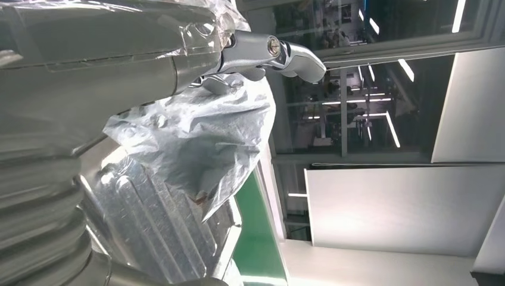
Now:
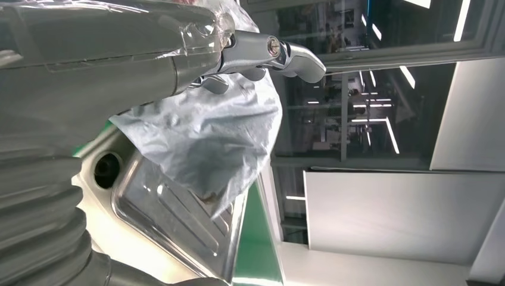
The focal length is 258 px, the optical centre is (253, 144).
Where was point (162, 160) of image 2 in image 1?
[153, 161]
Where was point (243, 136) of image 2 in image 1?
[234, 134]
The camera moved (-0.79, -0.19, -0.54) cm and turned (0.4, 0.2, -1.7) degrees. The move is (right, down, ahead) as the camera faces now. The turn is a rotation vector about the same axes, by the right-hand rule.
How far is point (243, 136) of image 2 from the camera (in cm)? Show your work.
Match in image 1: (234, 134)
Lens distortion: small
Corrected for the turn = (234, 134) rotated by (-0.4, -0.2, 1.7) degrees = (233, 135)
Parallax in x = 233 - 243 = -10 px
Pixels from centre = 233 - 253 = -20 px
Depth = (focal length * move right - pixels from centre * move ahead) / parallax = (258 * (-0.79) - (-20) * (-0.54)) / (-10) = (-203.82 - 10.8) / (-10) = -214.62 / (-10) = 21.5 cm
